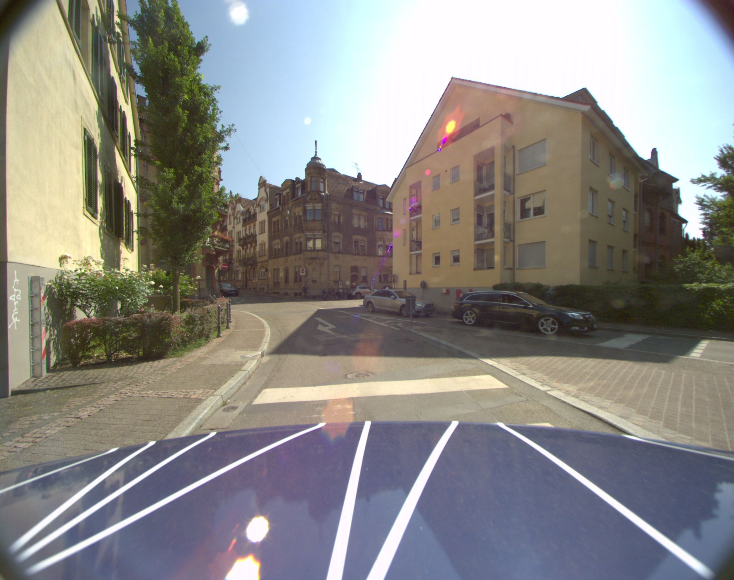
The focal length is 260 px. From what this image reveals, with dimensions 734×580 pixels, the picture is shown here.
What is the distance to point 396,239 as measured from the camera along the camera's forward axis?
23976 mm

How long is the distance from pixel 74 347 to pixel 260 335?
4359mm

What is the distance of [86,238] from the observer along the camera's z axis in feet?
20.1

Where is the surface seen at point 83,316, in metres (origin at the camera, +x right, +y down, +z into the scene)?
(-5.50, 0.46, 4.98)

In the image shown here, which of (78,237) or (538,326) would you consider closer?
(78,237)

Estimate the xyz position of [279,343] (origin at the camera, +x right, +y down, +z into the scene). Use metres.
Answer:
(-2.72, 1.56, 7.89)

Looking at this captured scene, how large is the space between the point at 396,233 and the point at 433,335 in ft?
55.7

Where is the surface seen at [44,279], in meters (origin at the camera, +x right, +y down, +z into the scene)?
(-5.41, -0.22, 4.30)

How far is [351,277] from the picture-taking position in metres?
32.3

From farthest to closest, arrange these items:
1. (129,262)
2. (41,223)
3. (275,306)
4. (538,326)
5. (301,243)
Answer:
(301,243), (275,306), (129,262), (538,326), (41,223)

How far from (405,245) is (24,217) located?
69.5 feet

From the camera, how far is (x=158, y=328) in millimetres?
4929

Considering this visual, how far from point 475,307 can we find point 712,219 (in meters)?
17.3

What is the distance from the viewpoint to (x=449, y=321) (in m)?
12.7

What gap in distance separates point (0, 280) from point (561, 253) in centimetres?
1791

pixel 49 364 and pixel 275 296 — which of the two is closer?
pixel 49 364

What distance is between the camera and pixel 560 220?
13.4 metres

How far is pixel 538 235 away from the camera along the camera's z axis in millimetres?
14223

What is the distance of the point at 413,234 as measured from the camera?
22738 millimetres

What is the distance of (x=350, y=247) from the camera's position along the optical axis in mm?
32091

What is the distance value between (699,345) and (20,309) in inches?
598

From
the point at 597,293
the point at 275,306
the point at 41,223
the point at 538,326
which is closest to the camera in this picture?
the point at 41,223

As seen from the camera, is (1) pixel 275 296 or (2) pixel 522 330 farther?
(1) pixel 275 296
